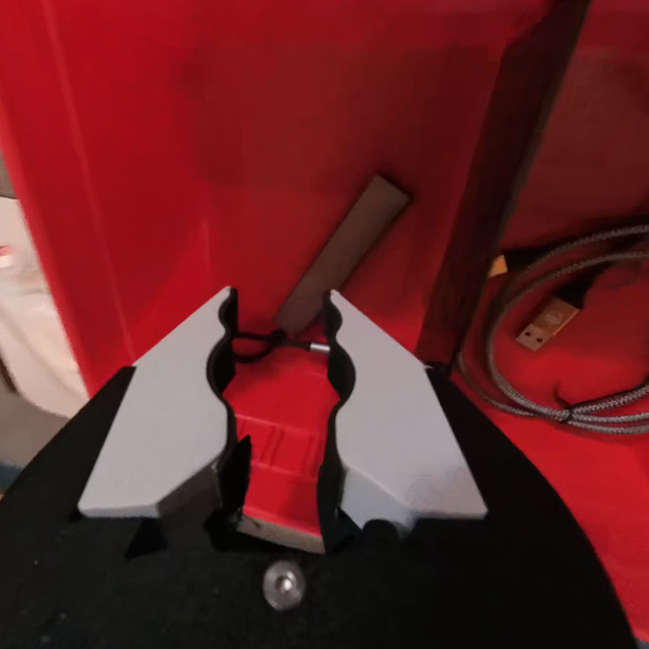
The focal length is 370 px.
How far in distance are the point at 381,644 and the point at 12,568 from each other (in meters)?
0.05

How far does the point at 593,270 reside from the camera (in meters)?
0.19

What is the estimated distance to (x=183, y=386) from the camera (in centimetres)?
8.3

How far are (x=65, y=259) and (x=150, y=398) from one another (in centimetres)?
8.5

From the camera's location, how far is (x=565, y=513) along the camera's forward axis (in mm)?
68

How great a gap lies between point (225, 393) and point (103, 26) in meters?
0.19

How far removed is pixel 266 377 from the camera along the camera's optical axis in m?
0.25

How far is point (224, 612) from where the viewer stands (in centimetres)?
4.5

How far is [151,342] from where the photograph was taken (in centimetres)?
18.5

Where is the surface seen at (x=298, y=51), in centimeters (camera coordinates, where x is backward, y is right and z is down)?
(-16.0, -1.3, -11.8)

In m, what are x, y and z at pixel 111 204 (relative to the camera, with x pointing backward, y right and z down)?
(-0.143, -0.090, -0.050)

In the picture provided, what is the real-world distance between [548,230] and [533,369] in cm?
8.1

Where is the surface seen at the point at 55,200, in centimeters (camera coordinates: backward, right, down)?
(-11.8, -9.6, -4.4)

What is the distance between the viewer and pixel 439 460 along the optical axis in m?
0.07

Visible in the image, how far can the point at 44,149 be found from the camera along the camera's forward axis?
112 mm

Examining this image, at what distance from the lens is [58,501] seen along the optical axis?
0.187 ft

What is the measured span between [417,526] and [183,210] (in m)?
0.18
